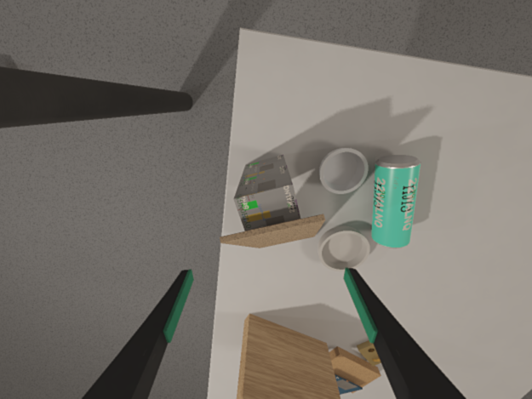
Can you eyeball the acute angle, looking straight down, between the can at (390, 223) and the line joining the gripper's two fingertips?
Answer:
83°.
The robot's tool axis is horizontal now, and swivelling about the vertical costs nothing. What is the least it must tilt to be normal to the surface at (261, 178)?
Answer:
0°.
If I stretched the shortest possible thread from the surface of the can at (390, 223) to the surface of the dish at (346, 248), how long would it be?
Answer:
0.8 cm.
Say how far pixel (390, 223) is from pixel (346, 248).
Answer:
9.7 cm.
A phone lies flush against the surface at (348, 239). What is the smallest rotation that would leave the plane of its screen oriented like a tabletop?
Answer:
0°.
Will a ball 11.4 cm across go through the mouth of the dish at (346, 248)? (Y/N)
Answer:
N.
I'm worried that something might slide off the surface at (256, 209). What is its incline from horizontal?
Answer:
0°.
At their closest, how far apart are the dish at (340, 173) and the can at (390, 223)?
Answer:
1.1 cm.
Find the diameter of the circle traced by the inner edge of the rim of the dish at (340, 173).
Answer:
5.8 cm.
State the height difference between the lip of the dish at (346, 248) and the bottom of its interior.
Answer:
1.5 cm.
